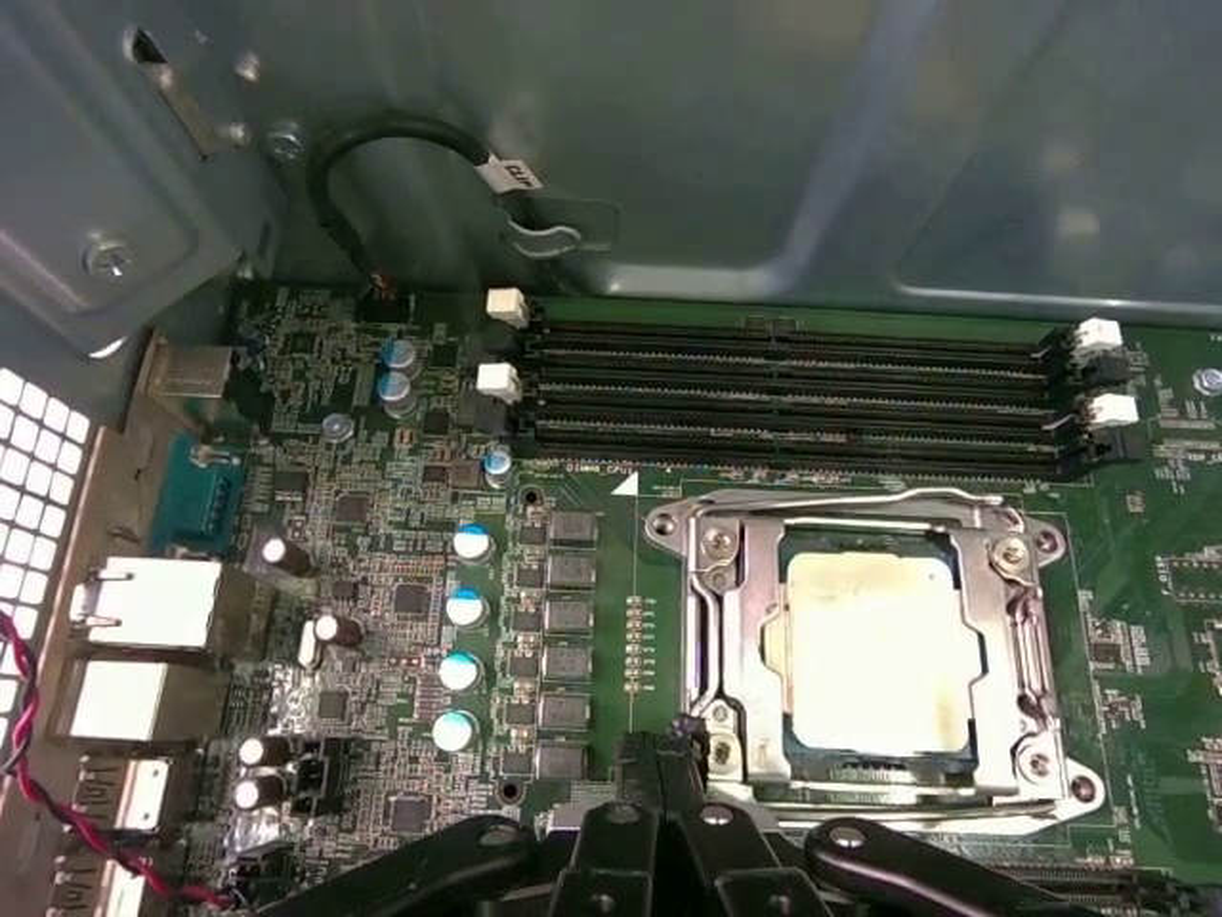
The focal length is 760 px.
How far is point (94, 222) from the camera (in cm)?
12.1
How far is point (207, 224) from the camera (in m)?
0.139
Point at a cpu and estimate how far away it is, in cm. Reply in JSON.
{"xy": [881, 648], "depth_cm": 16.9}
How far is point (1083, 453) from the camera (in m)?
0.181
